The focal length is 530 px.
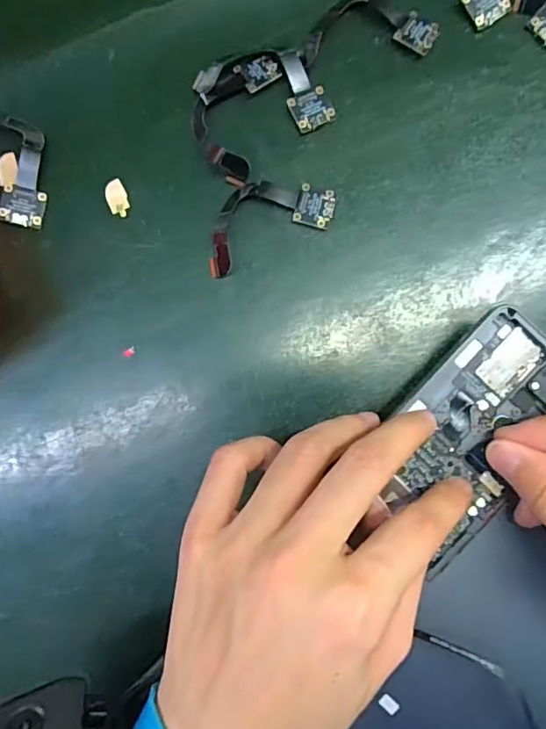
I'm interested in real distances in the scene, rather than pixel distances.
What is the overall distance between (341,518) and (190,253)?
0.153 m

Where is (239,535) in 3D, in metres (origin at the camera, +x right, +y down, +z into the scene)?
(-0.012, 0.061, 0.188)

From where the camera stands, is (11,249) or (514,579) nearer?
(514,579)

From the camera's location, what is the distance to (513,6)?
10.42 inches

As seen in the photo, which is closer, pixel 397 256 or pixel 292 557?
pixel 292 557

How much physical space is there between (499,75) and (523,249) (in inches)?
3.52

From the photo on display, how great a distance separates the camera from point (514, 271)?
0.860 feet

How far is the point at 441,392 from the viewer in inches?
9.35

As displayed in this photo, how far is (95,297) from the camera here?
268 millimetres

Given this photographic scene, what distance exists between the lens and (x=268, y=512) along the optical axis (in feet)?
0.625

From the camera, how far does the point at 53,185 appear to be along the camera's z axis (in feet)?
0.882

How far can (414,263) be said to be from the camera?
0.867 feet

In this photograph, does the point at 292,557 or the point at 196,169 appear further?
the point at 196,169

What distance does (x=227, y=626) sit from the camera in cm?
18.0

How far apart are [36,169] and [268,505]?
205 millimetres

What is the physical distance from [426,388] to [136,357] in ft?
0.462

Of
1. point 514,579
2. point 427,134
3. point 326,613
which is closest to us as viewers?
point 326,613

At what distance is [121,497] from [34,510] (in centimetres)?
4.5

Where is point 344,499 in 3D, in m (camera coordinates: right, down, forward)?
(0.025, 0.047, 0.185)

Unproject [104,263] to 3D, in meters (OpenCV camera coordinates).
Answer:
(-0.085, -0.051, 0.268)

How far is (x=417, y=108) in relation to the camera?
26.7cm

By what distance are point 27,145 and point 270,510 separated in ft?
0.711

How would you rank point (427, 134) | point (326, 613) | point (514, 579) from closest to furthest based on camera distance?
point (326, 613), point (514, 579), point (427, 134)
